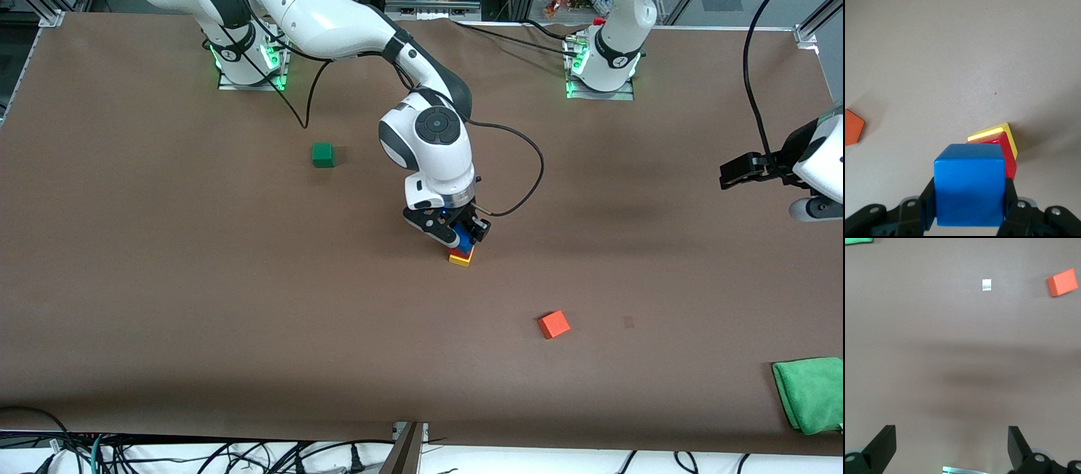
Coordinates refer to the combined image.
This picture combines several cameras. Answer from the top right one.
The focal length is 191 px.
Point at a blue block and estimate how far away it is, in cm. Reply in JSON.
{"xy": [970, 185], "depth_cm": 12.8}
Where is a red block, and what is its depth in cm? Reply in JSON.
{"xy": [1010, 158], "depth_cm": 21.3}
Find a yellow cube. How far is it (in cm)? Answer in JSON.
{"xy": [1000, 132], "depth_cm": 23.2}
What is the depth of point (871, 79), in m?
0.334
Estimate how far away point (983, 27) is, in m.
0.276
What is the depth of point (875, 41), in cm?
32.3
